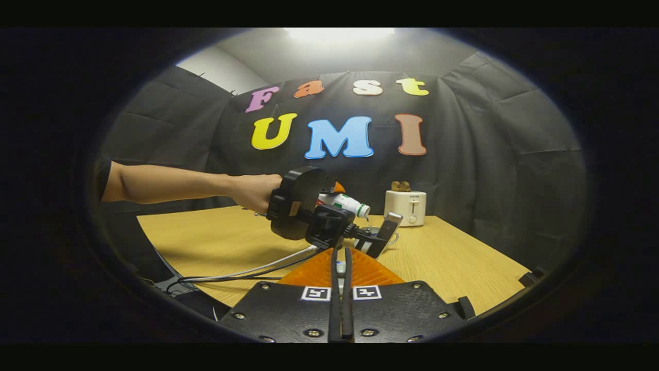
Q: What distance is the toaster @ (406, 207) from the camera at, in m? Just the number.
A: 0.520
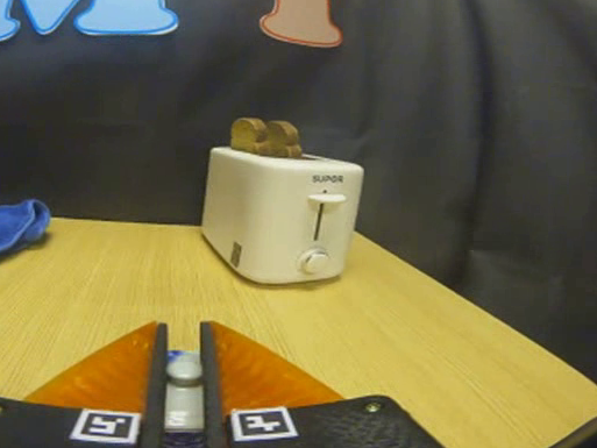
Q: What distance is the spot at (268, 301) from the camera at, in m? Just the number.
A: 0.334
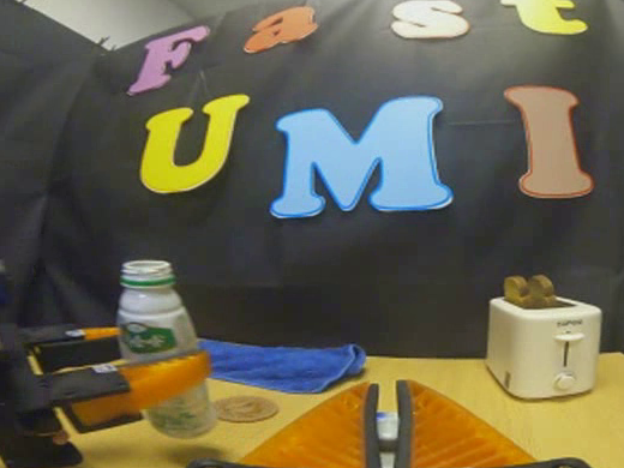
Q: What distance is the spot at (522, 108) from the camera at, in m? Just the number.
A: 0.601
